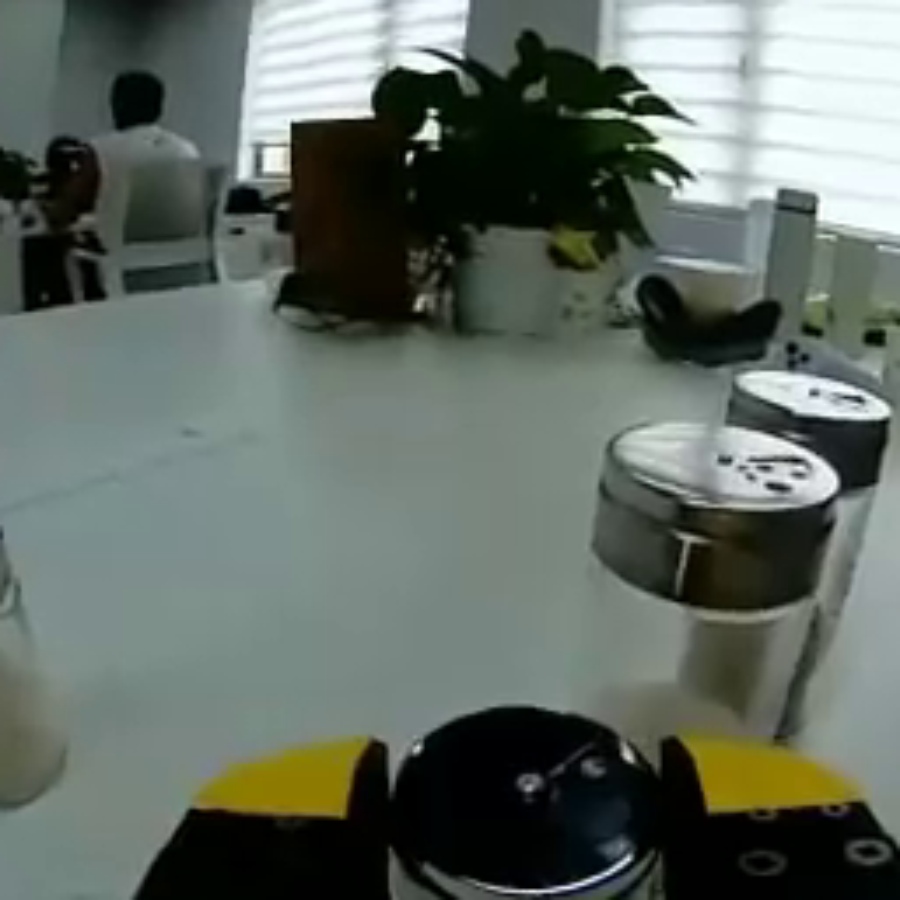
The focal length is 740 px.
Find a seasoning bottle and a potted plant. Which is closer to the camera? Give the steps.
Seasoning bottle: pixel (831, 418), depth ≈ 20.1 cm
Potted plant: pixel (534, 155), depth ≈ 80.4 cm
Compare the depths: 20.1 < 80.4
Answer: seasoning bottle
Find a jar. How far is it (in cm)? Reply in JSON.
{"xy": [712, 516], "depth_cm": 13.6}
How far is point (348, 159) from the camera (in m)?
0.83
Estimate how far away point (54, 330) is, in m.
0.73
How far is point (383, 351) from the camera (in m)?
0.74
